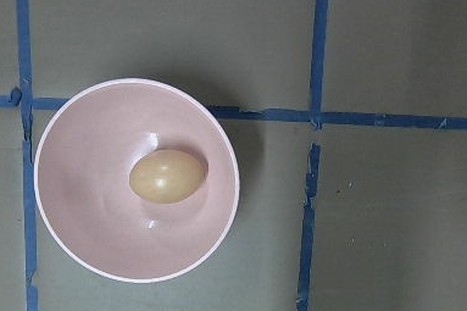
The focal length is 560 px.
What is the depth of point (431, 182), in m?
0.468
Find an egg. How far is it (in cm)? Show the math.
Location: (166, 175)
Opposite edges: (129, 176), (204, 176)
Size in the image = 204 - 129 = 75 px
Physical size: about 5.9 cm
Depth = focal length * physical size / size in the image = 560 * 5.9 / 75 = 44.1 cm
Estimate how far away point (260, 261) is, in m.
0.487
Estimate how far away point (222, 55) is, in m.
0.450
